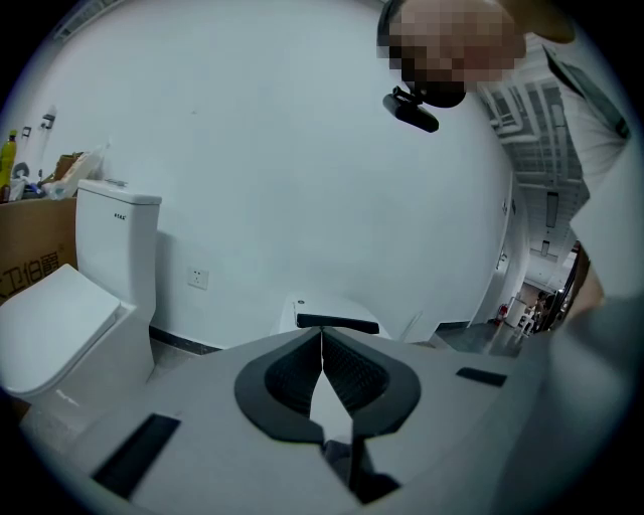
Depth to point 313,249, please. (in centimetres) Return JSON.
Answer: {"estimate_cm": 56.2}
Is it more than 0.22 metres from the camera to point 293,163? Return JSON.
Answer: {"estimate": true}
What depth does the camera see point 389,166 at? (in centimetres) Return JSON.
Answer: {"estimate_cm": 54.4}
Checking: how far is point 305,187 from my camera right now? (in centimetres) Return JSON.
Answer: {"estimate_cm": 49.9}
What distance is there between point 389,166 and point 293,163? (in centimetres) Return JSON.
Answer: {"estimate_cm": 38.9}
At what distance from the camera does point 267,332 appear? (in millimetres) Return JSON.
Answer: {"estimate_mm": 604}
